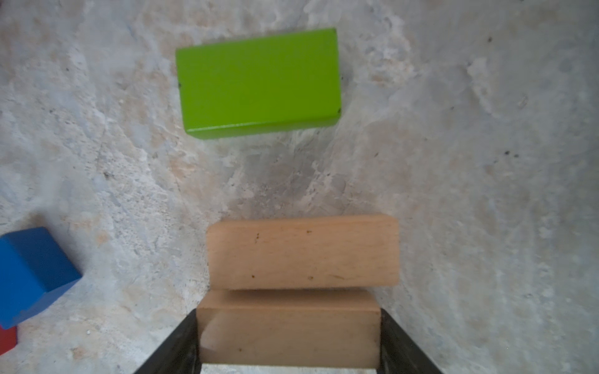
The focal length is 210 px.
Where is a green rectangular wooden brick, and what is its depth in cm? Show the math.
Pixel: (263, 84)
Edges: (180, 94), (339, 76)
Apparent span = √((339 - 180)² + (94 - 76)²) = 160 px
Actual span ≈ 5.9 cm
Distance from the camera = focal length · actual span / apparent span = 210 · 5.9 / 160 = 7.7 cm
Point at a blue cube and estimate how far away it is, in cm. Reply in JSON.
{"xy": [40, 264], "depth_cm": 9.3}
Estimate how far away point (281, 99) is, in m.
0.08
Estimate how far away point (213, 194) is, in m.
0.10
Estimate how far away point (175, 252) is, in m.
0.10
